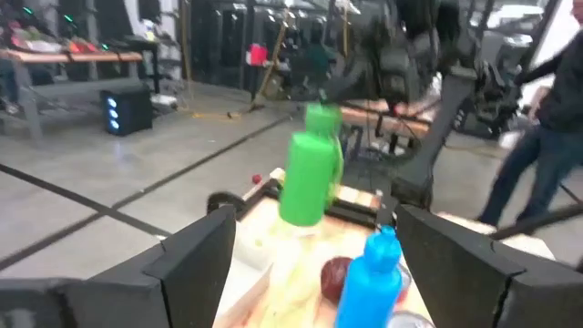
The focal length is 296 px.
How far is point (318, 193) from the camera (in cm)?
43.2
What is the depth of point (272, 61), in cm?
483.7
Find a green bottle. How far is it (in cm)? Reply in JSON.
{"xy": [306, 173], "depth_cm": 42.3}
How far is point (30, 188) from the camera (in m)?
2.22
